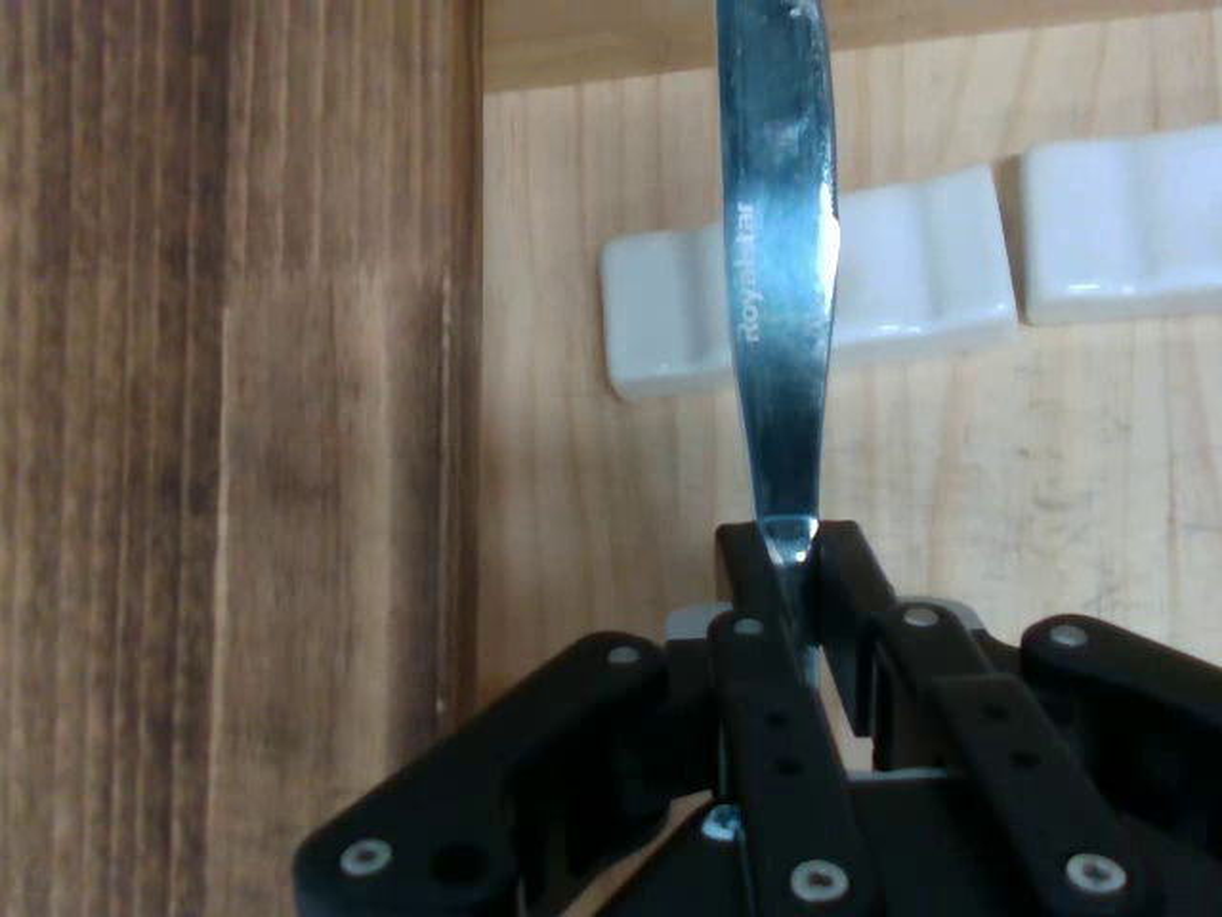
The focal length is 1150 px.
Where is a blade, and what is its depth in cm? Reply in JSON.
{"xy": [774, 65], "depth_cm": 17.5}
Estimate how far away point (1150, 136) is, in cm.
27.5
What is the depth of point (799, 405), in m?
0.188
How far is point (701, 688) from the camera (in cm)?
14.4
